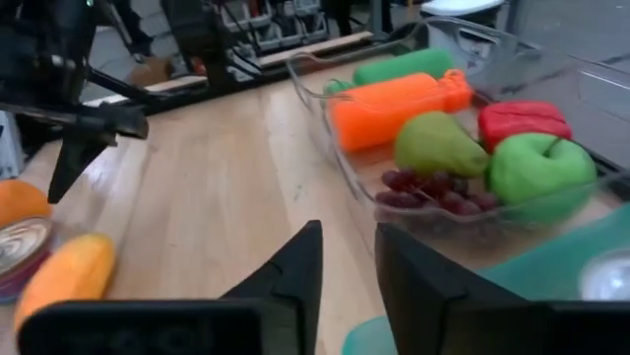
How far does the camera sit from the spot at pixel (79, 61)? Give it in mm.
The depth is 291 millimeters.

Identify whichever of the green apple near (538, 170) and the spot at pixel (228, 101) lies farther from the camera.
It would be the spot at pixel (228, 101).

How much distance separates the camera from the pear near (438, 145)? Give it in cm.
Roughly 29.1 centimeters from the viewpoint.

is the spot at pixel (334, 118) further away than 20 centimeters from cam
yes

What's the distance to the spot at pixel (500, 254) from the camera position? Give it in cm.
27.4 centimeters.

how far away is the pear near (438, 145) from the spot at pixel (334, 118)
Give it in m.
approx 0.134 meters

